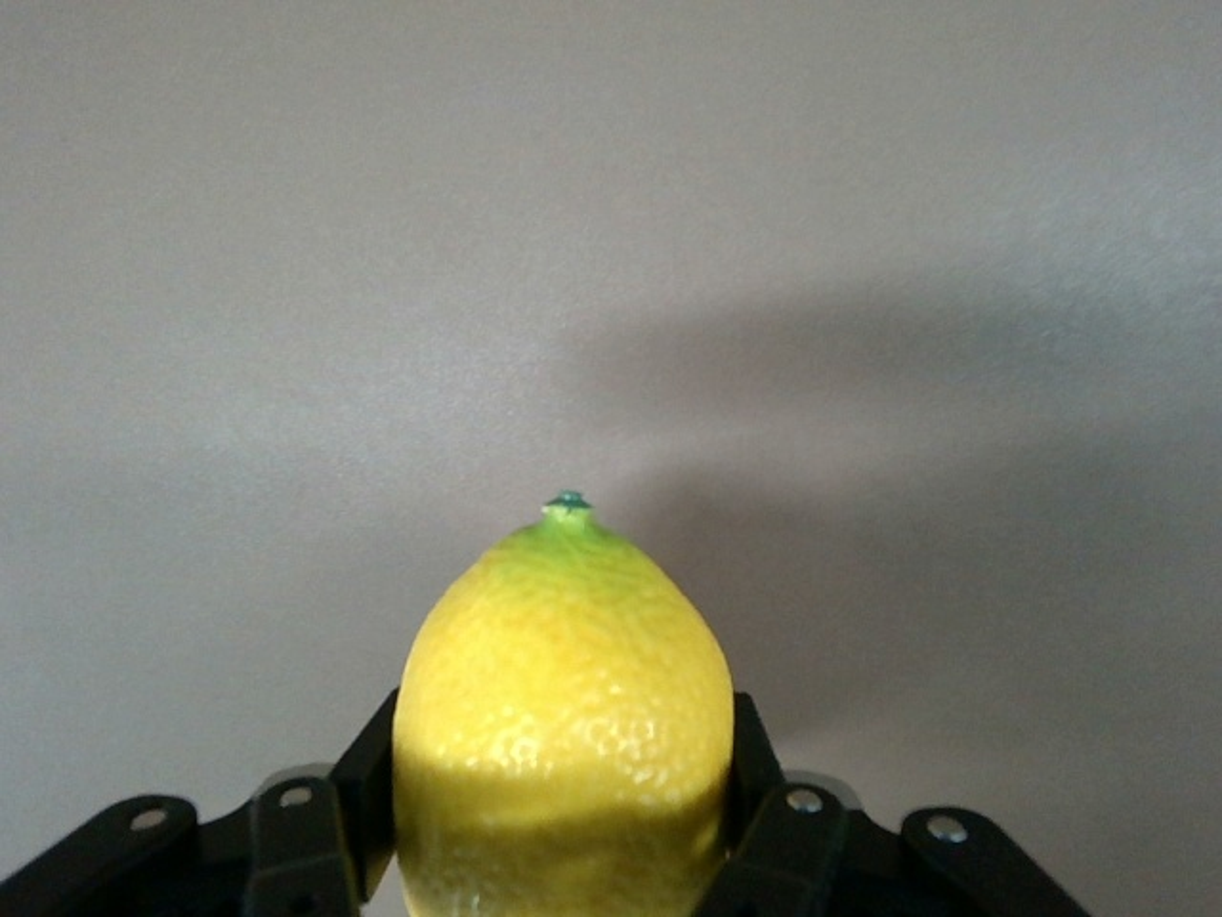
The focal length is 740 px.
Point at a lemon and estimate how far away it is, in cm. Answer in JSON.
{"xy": [566, 705], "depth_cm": 11.1}
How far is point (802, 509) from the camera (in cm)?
21.8
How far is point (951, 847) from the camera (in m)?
0.101
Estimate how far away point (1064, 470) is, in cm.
21.0
